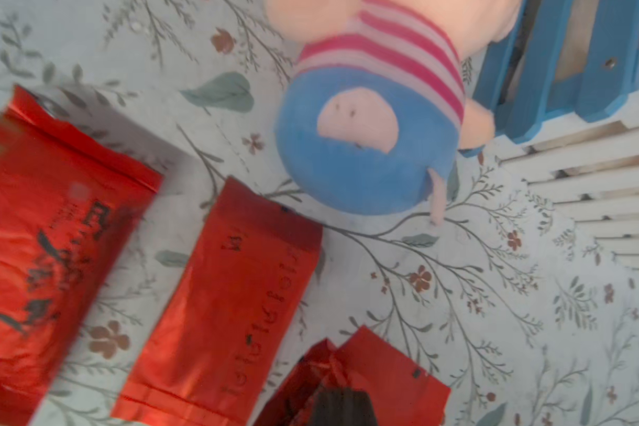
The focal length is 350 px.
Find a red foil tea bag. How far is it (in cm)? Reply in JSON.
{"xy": [200, 371], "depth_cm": 15.3}
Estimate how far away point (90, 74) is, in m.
0.15
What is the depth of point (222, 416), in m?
0.16
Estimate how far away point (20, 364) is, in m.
0.12
